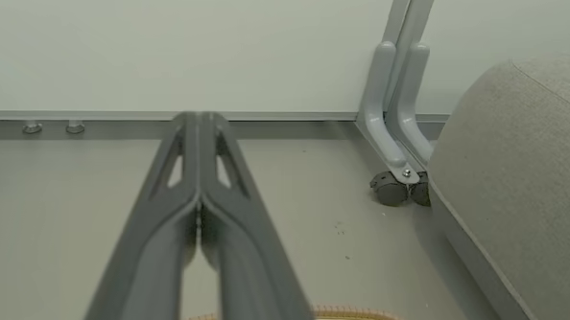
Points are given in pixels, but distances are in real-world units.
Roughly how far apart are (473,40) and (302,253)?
54.1 cm

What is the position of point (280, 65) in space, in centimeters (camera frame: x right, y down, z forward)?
(-0.6, -17.8, 88.6)

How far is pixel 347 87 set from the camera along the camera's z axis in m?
0.958

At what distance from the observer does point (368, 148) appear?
3.392 ft

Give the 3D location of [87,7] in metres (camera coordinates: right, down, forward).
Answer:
(-0.322, -0.253, 0.714)

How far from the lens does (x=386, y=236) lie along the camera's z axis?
839mm

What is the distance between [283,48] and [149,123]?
0.331m

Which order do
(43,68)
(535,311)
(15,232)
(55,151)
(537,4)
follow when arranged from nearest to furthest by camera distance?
1. (535,311)
2. (15,232)
3. (43,68)
4. (55,151)
5. (537,4)

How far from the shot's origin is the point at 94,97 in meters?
0.816

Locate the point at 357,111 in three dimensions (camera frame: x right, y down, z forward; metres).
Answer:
(0.144, -0.101, 0.999)

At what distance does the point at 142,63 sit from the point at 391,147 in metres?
0.479

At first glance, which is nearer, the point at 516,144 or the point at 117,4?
the point at 516,144

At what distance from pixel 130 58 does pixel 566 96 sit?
628mm

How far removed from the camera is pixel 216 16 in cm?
79.2

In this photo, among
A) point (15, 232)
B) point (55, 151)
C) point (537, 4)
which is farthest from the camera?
point (537, 4)

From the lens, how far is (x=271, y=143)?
99.0 centimetres

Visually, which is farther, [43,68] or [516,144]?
[43,68]

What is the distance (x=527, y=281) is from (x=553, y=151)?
0.497 ft

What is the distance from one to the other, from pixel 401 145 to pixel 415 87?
0.115 m

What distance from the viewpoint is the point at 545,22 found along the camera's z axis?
98.7 centimetres

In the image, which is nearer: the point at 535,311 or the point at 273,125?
the point at 535,311

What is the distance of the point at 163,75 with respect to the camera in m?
0.830

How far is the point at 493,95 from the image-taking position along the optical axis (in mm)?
681
